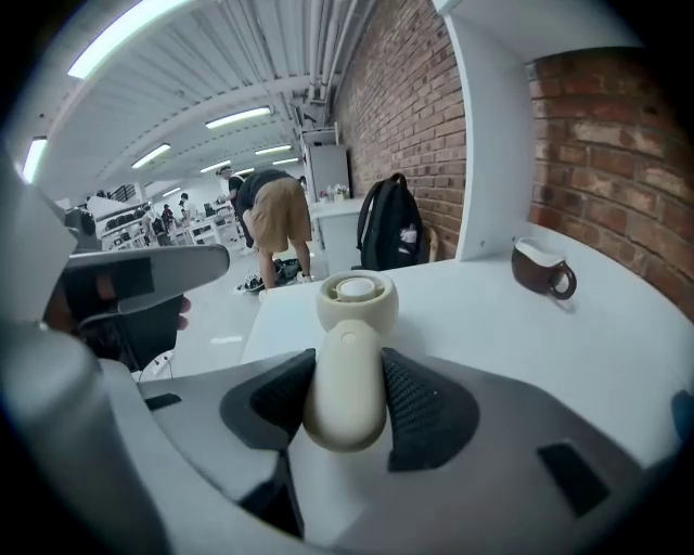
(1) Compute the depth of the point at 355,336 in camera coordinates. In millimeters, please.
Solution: I'd estimate 105mm.
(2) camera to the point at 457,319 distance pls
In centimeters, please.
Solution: Estimated at 17.7cm.
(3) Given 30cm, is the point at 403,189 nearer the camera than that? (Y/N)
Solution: N
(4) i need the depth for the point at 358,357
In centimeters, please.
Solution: I'd estimate 9.6cm.
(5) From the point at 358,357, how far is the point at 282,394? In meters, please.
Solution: 0.049m
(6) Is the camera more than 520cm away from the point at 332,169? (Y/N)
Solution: N
